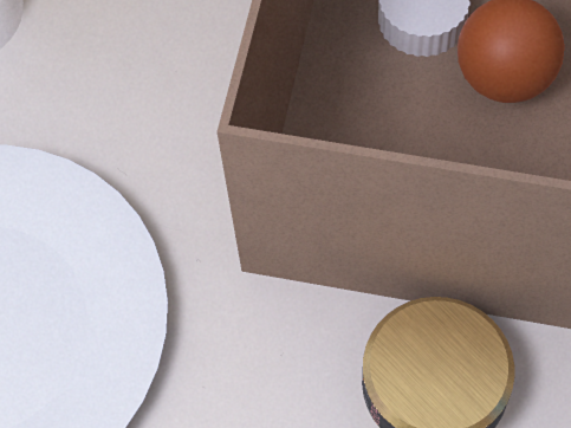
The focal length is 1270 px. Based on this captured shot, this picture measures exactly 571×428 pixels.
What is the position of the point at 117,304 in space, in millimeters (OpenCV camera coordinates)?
(-99, 54, 754)

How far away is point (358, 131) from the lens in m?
0.808

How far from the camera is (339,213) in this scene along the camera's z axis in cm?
67.2

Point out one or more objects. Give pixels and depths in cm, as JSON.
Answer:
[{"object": "cap", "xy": [423, 8], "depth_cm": 82.0}, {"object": "ball", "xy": [511, 49], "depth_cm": 75.9}, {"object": "can", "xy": [438, 375], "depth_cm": 70.1}]

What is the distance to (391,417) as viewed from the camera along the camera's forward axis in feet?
2.274

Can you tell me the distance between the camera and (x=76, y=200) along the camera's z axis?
783 millimetres

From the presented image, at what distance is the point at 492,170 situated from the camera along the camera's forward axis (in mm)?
604

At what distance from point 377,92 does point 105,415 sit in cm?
27.1

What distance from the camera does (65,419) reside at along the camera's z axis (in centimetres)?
72.5

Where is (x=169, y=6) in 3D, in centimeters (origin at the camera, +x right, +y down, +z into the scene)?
(-7.9, -14.1, 86.1)

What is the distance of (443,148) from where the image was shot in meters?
0.800

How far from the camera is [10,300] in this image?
76.5 centimetres
